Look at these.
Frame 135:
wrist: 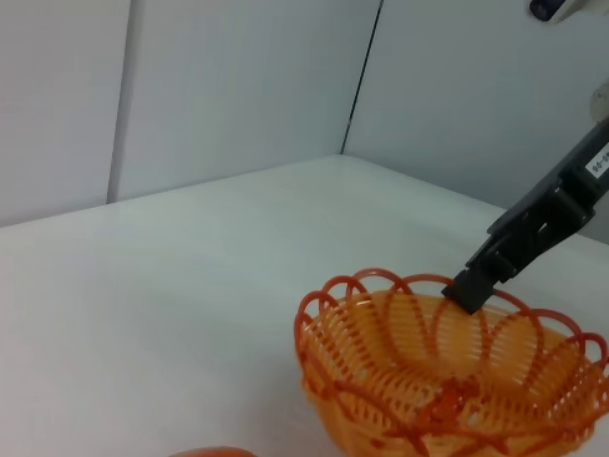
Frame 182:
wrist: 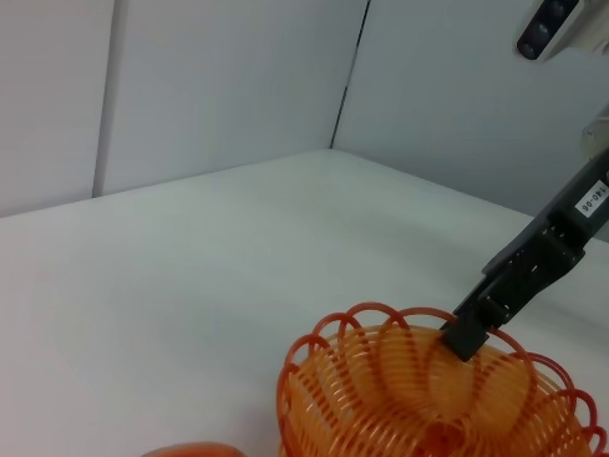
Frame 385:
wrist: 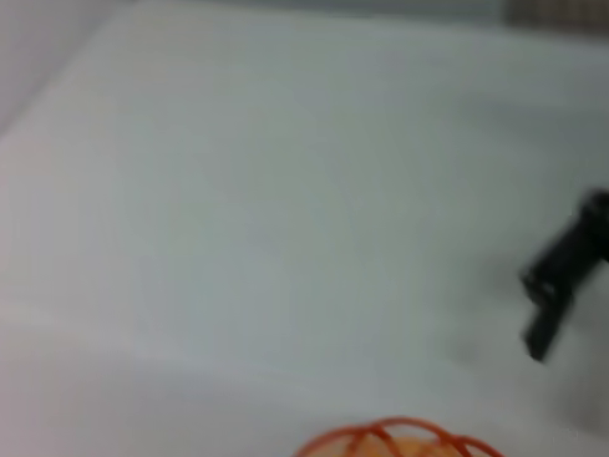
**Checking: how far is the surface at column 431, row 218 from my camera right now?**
47.0 cm

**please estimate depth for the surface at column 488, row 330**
40.3 cm

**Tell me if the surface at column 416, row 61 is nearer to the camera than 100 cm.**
yes

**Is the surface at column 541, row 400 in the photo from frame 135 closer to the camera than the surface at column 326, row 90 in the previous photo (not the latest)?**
yes

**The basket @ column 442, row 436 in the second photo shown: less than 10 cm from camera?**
no

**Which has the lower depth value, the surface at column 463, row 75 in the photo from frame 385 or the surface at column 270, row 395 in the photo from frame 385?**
the surface at column 270, row 395 in the photo from frame 385

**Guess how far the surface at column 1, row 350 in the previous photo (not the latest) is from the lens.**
36.4 cm

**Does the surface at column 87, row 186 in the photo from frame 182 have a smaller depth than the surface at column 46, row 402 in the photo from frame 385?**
no

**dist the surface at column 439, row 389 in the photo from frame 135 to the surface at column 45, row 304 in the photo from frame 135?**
21.5 cm

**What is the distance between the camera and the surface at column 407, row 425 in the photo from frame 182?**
35.9 cm

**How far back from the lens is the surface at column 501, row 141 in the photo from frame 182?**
83.9 cm

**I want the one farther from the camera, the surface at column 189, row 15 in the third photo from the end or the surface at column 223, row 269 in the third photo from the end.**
the surface at column 189, row 15 in the third photo from the end

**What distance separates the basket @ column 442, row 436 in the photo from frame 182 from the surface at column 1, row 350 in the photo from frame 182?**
21.4 cm

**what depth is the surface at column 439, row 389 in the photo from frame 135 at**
38.4 cm

